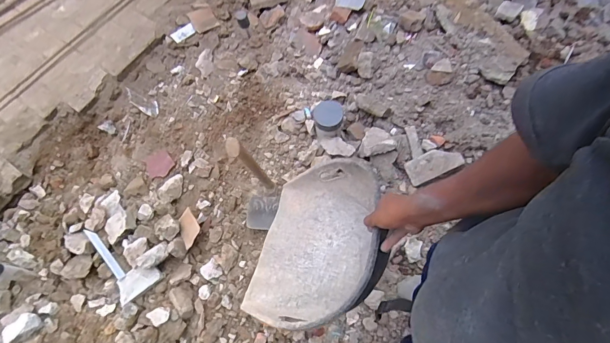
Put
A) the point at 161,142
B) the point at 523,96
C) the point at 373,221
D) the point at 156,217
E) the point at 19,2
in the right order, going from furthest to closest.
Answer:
the point at 19,2, the point at 161,142, the point at 156,217, the point at 373,221, the point at 523,96

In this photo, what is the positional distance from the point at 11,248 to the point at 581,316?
1.833 m

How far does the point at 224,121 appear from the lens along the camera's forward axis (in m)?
1.598

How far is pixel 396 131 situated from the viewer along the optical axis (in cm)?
153.9

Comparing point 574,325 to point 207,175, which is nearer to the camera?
point 574,325

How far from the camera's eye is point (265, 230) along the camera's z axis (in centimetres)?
140.6

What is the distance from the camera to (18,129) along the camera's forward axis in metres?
1.533

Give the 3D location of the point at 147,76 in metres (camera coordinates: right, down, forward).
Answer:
(-0.750, -0.453, 1.698)

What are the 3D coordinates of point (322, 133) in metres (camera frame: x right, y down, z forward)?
(0.076, -0.162, 1.522)

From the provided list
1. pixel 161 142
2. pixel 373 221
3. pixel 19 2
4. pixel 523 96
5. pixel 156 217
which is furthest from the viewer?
pixel 19 2

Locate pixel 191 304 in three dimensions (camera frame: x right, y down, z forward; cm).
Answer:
(-42.0, 49.3, 132.2)

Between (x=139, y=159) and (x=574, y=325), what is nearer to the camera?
(x=574, y=325)

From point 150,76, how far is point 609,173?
1.809 meters

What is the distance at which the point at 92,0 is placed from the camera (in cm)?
182.2

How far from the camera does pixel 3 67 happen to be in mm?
1652

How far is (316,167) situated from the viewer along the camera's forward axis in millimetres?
928

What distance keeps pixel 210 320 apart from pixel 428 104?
123.3 centimetres

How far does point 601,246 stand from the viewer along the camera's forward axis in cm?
19.6

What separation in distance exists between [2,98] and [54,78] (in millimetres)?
237

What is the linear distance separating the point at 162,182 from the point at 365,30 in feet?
3.836

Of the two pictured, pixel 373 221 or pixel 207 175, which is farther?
pixel 207 175

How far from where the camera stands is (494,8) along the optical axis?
1.694 metres

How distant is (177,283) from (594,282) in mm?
1353
